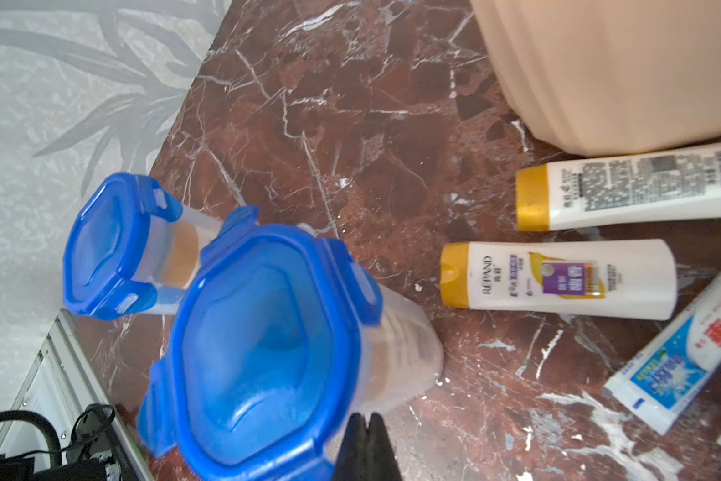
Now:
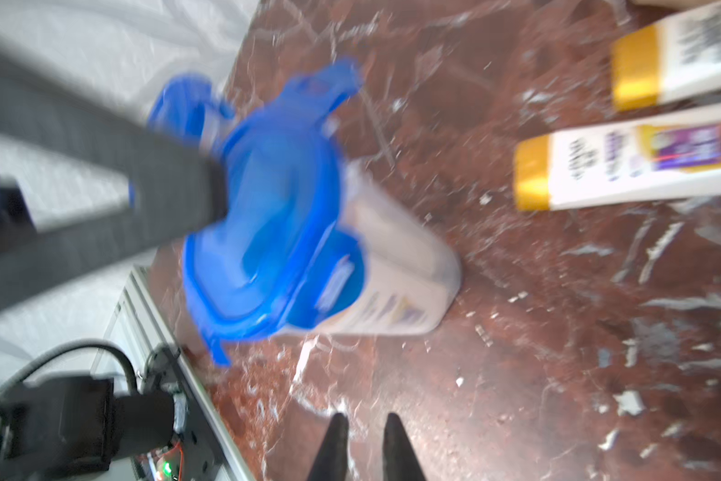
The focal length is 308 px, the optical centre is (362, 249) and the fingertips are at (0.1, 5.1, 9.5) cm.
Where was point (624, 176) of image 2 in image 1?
[521, 293]
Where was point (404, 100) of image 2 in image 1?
[349, 180]
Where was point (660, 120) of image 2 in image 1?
[547, 250]
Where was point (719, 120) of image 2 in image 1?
[585, 261]
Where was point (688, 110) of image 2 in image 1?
[567, 243]
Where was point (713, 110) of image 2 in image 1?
[583, 248]
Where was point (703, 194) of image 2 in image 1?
[576, 314]
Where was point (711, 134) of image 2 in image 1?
[580, 271]
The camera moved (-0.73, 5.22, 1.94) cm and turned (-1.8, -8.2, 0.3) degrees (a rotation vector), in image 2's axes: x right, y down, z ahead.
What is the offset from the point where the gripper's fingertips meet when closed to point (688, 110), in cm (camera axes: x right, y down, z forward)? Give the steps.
Same point in image 1: (567, 243)
Lens distortion: small, but non-square pixels can throw off triangulation
Depth ≈ 14.6 cm
Right of the camera ≈ 15.5 cm
Down from the camera ≈ -6.2 cm
Offset = (right, down, depth) − fingertips = (15.5, -6.2, 14.6) − (0.1, 5.1, 9.5) = (15.4, -11.3, 5.1) cm
Between the fingers? no
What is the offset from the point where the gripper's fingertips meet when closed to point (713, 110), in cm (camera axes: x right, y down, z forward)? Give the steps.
Same point in image 1: (583, 248)
Lens distortion: small
Corrected for the turn = (583, 248) rotated by (1.8, 8.2, -0.3) degrees = (658, 236)
Shift in y = 236 − 110 = 126 px
Pixels from centre = 236 − 249 = -13 px
Depth = (focal length × move down − pixels from centre × move ahead) / shift = (308 × 5.22 − (-13) × 1.94) / 126 = (1607.76 − (-25.22)) / 126 = 1632.98 / 126 = 13.0 cm
Right of the camera ≈ 14.9 cm
Down from the camera ≈ -5.5 cm
Offset = (right, down, depth) − fingertips = (14.9, -5.5, 13.0) − (0.1, 5.1, 9.5) = (14.8, -10.6, 3.5) cm
Between the fingers? no
